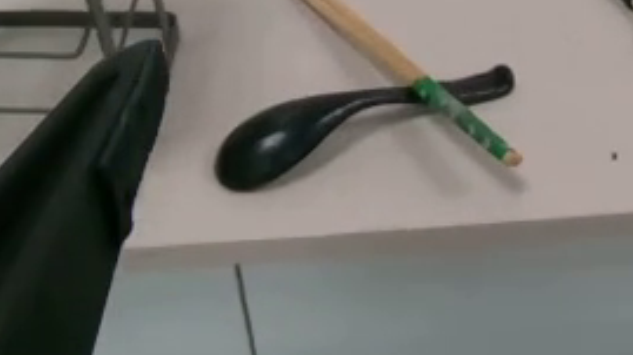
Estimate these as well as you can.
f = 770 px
[INFO] spoon pixel: (276, 142)
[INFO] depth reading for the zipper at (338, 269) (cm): no zipper visible
[INFO] the surface at (203, 316) camera range (cm): 41.6
[INFO] the surface at (177, 245)–the surface at (377, 76) distance (cm): 14.6
